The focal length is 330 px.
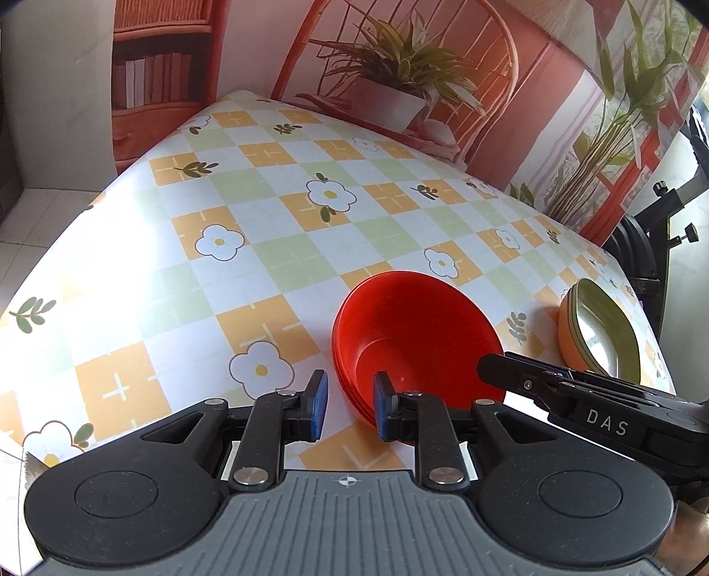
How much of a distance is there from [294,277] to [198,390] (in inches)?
4.77

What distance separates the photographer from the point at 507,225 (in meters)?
0.47

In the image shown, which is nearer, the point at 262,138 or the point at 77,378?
the point at 77,378

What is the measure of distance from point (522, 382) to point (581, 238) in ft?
2.04

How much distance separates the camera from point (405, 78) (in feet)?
1.67

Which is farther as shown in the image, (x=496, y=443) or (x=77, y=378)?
(x=77, y=378)

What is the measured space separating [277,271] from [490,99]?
0.56 metres

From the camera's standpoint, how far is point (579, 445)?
60mm

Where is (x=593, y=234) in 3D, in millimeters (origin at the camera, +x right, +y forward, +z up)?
(688, 738, 181)

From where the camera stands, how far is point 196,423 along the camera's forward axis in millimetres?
84

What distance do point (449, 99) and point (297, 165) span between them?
379mm

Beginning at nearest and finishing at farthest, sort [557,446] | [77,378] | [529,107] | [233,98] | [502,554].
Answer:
[502,554] < [557,446] < [77,378] < [233,98] < [529,107]

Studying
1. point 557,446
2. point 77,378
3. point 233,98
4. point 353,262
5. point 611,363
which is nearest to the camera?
point 557,446

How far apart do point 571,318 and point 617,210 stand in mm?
664

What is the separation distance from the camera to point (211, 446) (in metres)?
0.07

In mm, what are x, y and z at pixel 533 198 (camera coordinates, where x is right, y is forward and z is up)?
(452, 699, 247)

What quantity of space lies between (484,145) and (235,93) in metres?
0.51

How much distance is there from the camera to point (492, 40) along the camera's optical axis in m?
0.41

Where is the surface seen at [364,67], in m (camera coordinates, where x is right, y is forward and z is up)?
(0.028, 0.492, 0.415)

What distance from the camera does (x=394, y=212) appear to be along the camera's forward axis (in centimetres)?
37.6

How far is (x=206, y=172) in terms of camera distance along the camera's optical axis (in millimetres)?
315

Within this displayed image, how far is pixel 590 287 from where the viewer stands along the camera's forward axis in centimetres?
35.4

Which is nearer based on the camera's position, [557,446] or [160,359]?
[557,446]
